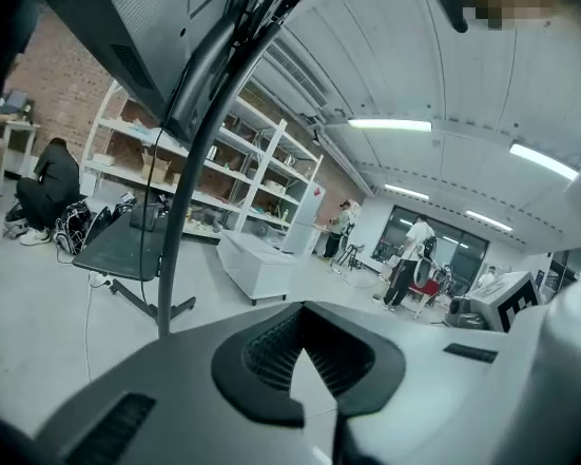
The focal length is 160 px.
Q: Of the point at (211, 208) and the point at (303, 264), which sits deeper in the scene?
A: It would be the point at (303, 264).
Q: How far is the point at (181, 329) from me, looking through this camera in m?
A: That's 0.79 m.
Q: Is the point at (352, 248) more in the foreground than the point at (422, 239)?
A: no
